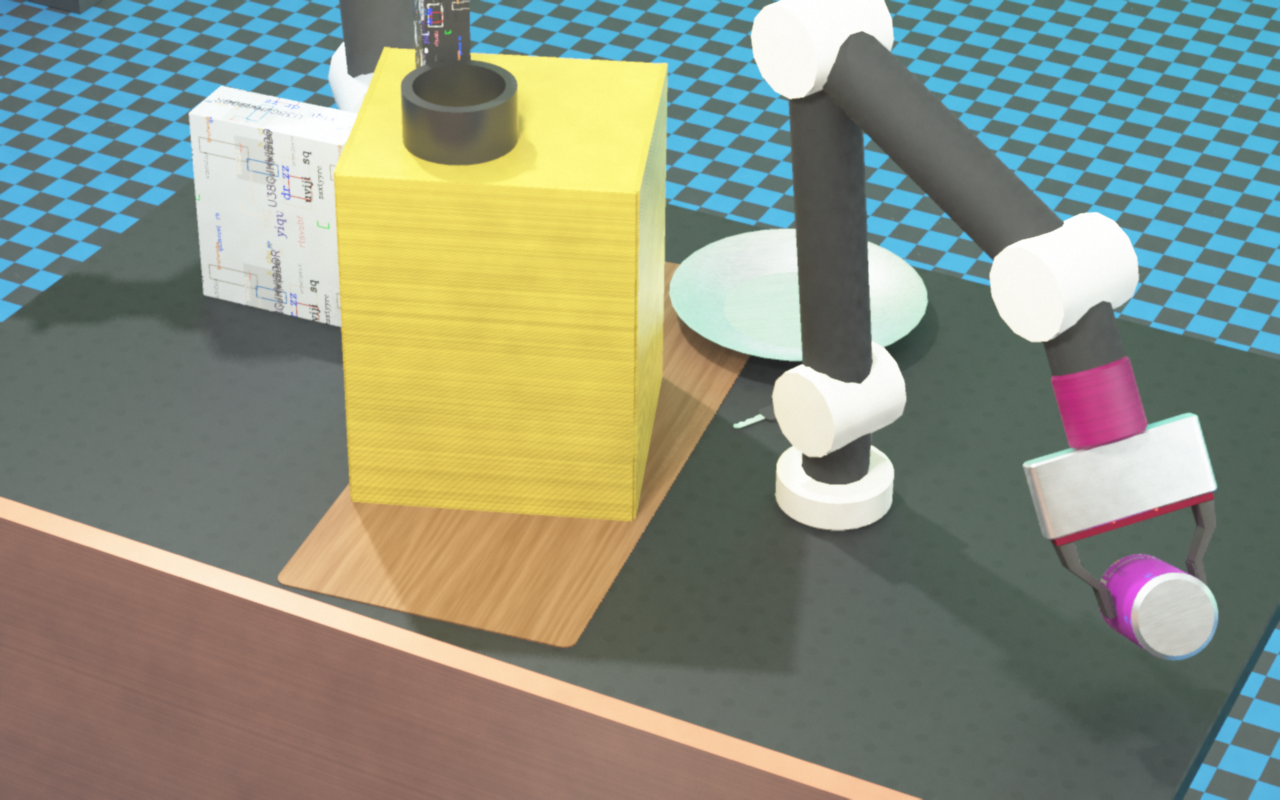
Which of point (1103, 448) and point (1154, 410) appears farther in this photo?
point (1154, 410)

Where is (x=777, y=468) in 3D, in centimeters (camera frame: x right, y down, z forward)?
(11.8, 5.9, 252.0)

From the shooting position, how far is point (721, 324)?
276.1 cm

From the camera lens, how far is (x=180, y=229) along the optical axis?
9.580 ft

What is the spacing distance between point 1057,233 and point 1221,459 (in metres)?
0.463

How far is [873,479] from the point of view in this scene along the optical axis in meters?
2.501

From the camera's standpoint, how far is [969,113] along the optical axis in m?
4.977

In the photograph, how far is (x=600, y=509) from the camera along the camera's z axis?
2.500 m

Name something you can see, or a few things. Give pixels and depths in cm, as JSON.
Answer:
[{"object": "can", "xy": [1160, 607], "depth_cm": 219.7}, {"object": "plate", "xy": [762, 294], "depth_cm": 281.5}]

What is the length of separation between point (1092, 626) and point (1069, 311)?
322 millimetres

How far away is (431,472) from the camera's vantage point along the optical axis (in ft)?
8.196

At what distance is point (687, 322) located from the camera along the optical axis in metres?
2.734

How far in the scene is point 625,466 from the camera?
8.116ft

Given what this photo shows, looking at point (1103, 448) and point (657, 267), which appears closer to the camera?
point (1103, 448)

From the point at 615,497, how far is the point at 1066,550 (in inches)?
16.95

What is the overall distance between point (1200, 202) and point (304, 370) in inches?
93.42

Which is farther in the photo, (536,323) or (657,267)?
(657,267)

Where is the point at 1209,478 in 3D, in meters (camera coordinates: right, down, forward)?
(0.434, 0.060, 2.241)
